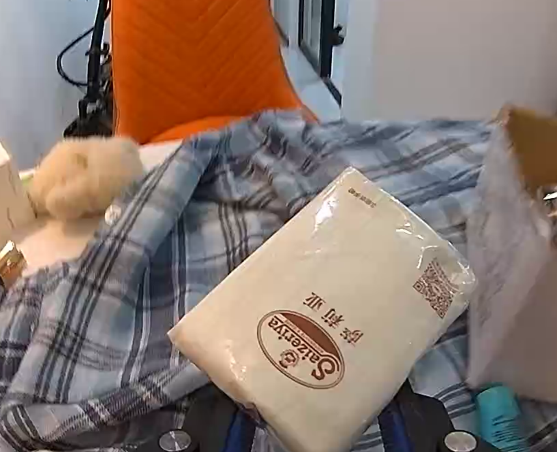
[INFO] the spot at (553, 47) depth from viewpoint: 135.7 centimetres
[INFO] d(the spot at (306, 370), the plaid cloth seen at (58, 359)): 14.1 centimetres
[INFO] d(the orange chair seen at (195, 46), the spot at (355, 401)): 95.2 centimetres
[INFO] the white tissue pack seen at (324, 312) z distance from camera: 9.5 centimetres
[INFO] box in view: Yes
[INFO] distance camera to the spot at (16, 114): 116.1 centimetres
